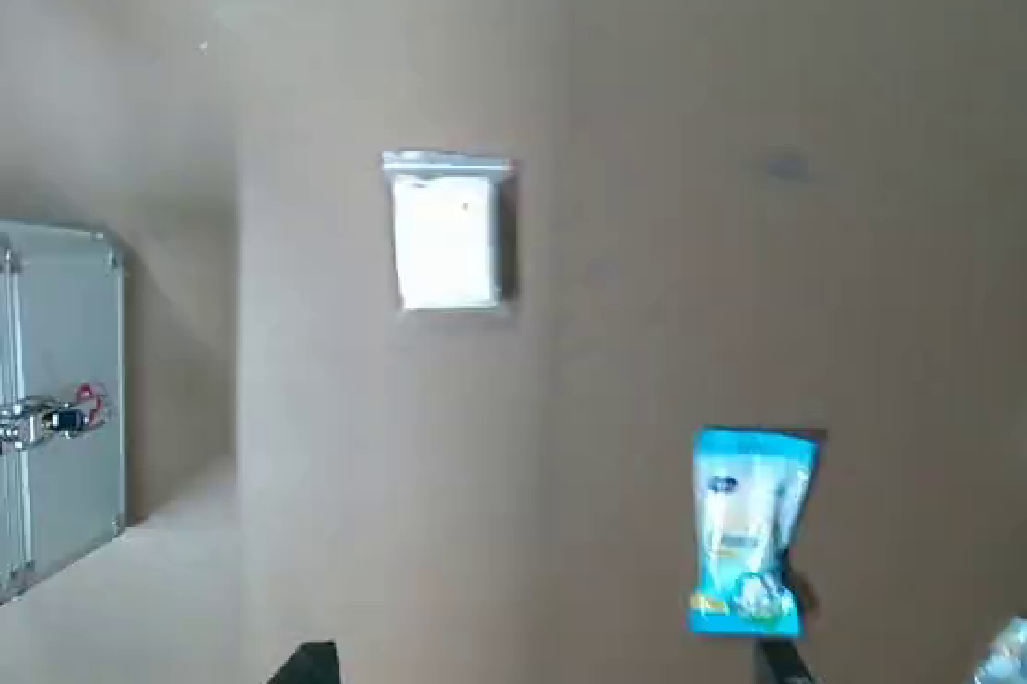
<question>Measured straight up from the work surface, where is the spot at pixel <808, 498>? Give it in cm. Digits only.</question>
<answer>0.0</answer>
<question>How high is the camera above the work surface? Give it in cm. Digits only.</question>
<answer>56.2</answer>
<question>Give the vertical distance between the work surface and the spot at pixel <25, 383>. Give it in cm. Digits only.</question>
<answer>10.8</answer>
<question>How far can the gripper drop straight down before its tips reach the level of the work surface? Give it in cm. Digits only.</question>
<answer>42.1</answer>
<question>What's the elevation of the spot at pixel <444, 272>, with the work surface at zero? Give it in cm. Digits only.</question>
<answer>1.9</answer>
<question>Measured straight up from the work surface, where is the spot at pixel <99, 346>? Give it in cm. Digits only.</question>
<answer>3.6</answer>
